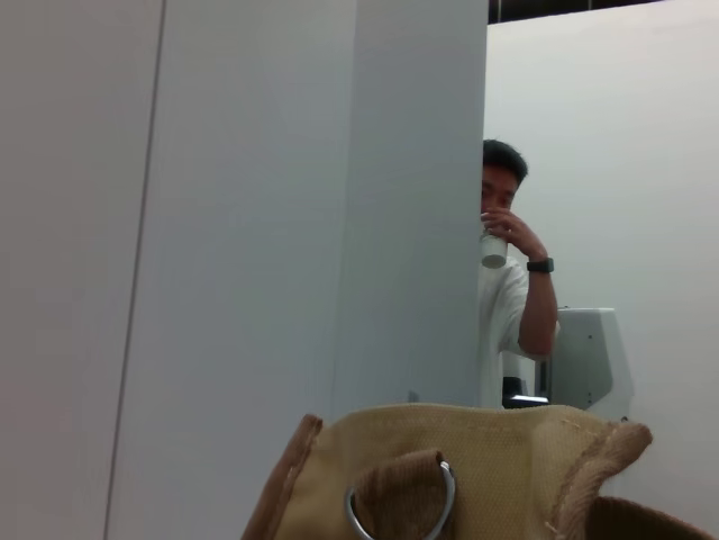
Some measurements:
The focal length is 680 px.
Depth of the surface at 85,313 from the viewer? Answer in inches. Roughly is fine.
22 in
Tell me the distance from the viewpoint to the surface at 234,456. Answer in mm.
725 mm
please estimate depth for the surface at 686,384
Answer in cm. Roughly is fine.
239 cm
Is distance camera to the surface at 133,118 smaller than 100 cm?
yes
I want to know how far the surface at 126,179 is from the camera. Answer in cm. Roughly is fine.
61 cm
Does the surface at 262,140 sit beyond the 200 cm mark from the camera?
no
